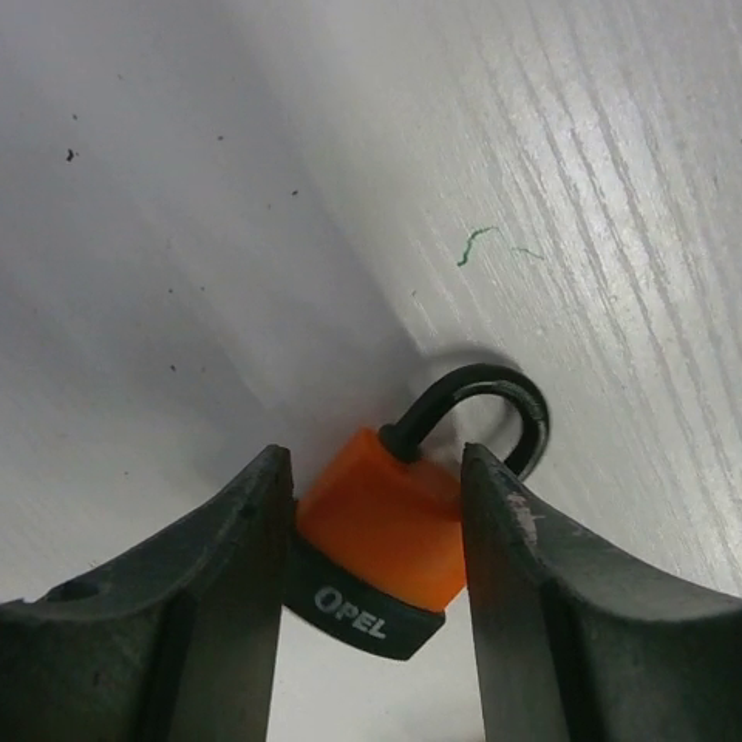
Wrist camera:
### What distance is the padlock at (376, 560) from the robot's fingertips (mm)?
22

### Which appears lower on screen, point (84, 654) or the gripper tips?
point (84, 654)

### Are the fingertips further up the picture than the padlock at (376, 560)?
yes

